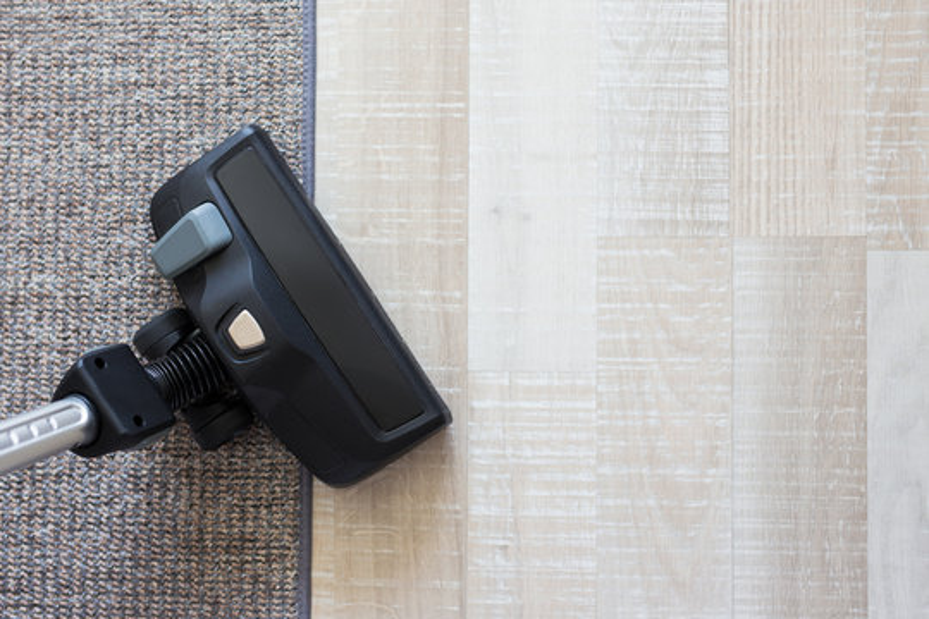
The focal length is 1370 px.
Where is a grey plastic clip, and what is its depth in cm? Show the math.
Location: (191, 241)
Opposite edges: (157, 267), (221, 217)
Size in pixels = sqrt((221 - 157)^2 + (267 - 217)^2) = 81 px
Physical size: about 6.1 cm
Distance from the camera = focal length * physical size / size in pixels = 1370 * 6.1 / 81 = 103.2 cm
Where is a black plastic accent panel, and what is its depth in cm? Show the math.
Location: (317, 289)
Opposite edges: (231, 159), (403, 423)
Size in pixels = sqrt((403 - 231)^2 + (423 - 159)^2) = 315 px
Physical size: about 23.9 cm
Distance from the camera = focal length * physical size / size in pixels = 1370 * 23.9 / 315 = 103.9 cm
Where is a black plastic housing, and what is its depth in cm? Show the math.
Location: (300, 356)
Opposite edges: (203, 157), (386, 463)
Size in pixels = sqrt((386 - 203)^2 + (463 - 157)^2) = 357 px
Physical size: about 27.0 cm
Distance from the camera = focal length * physical size / size in pixels = 1370 * 27.0 / 357 = 103.6 cm
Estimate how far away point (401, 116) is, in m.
1.098
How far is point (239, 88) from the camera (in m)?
1.102
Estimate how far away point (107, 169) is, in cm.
110.9
